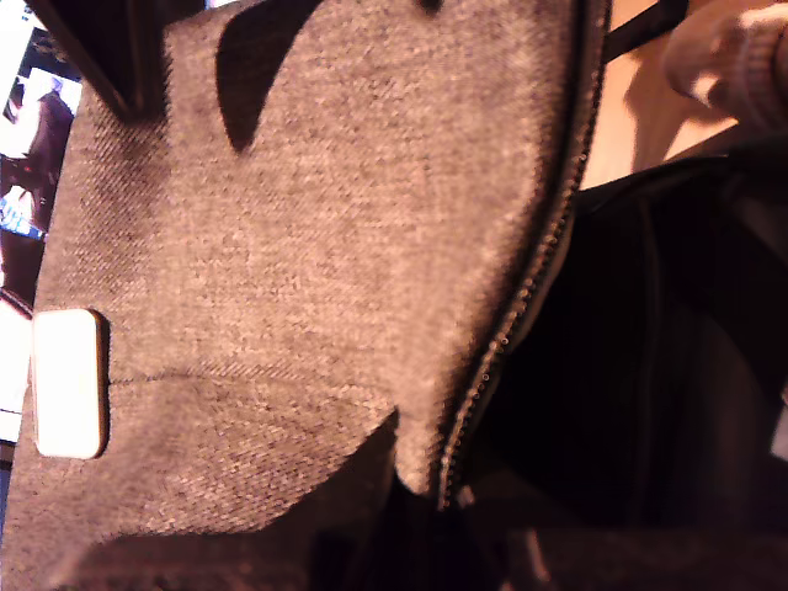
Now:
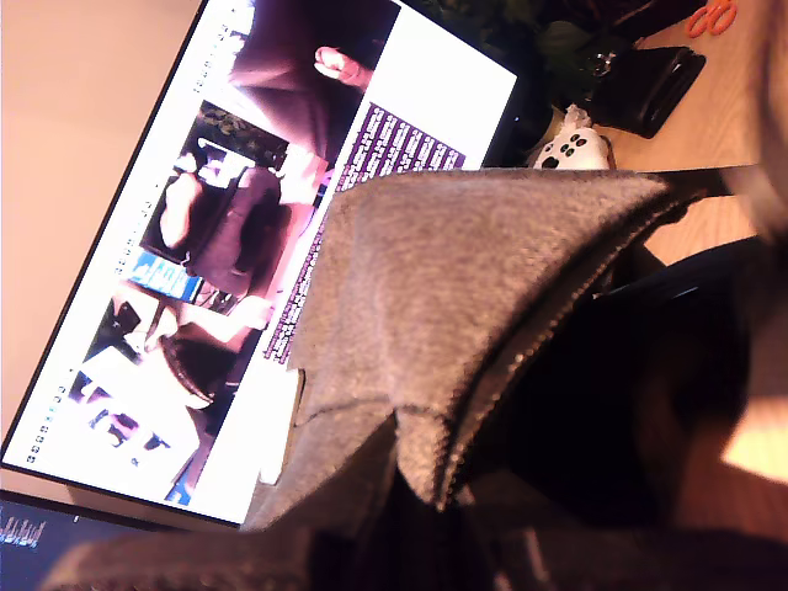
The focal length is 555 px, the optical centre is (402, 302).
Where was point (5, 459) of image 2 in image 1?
out of view
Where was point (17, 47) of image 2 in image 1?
out of view
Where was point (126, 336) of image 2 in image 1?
out of view
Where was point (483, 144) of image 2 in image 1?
hidden
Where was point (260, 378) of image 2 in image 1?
hidden
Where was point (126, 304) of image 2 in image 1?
out of view
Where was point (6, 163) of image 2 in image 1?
out of view
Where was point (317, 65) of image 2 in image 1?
out of view
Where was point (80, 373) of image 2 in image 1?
out of view
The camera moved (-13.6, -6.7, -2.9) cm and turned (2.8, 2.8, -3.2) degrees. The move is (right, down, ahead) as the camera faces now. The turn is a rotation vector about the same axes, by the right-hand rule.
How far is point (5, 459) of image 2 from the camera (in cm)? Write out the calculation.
Match in image 1: out of view, so can't triangulate
Depth ≈ 46.9 cm
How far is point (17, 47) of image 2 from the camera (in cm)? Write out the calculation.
Match in image 1: out of view, so can't triangulate
Depth ≈ 46.9 cm
